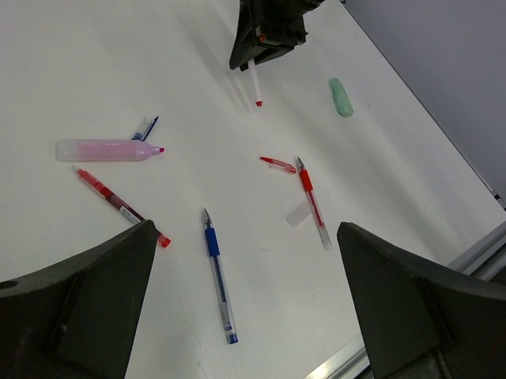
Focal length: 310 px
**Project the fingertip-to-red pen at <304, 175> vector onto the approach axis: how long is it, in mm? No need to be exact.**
Roughly 204 mm

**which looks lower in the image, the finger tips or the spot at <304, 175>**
The finger tips

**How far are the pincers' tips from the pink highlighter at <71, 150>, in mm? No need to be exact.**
Roughly 245 mm

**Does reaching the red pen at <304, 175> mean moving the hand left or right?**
Right

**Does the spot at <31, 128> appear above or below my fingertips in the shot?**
Above

